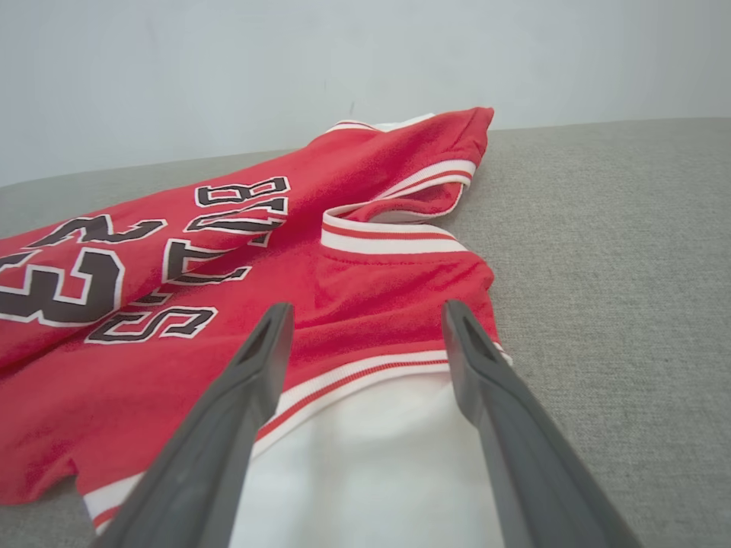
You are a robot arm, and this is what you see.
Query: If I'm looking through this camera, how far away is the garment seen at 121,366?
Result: About 6.7 in
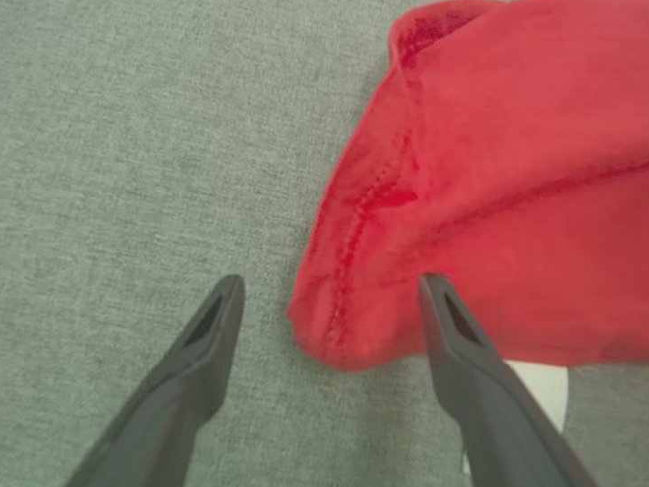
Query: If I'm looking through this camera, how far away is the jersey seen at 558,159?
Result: About 5.3 in
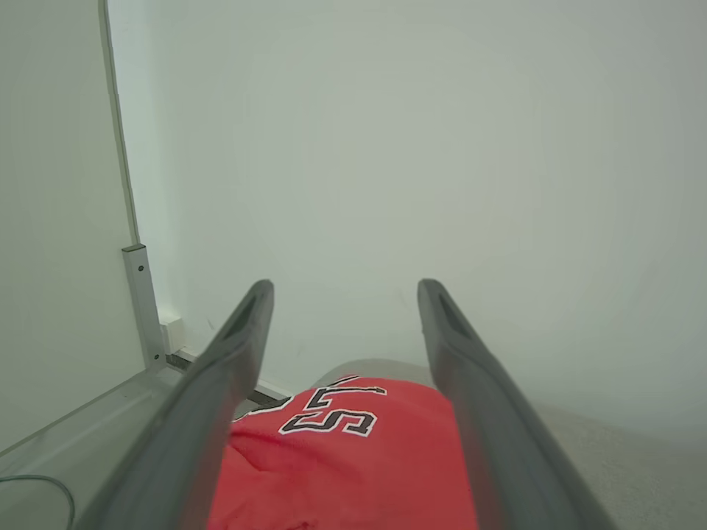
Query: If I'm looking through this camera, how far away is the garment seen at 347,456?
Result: About 9.7 in
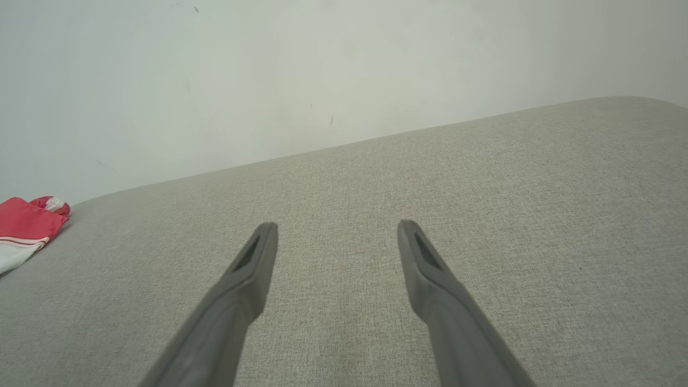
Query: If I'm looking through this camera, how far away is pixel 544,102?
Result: About 21.9 in
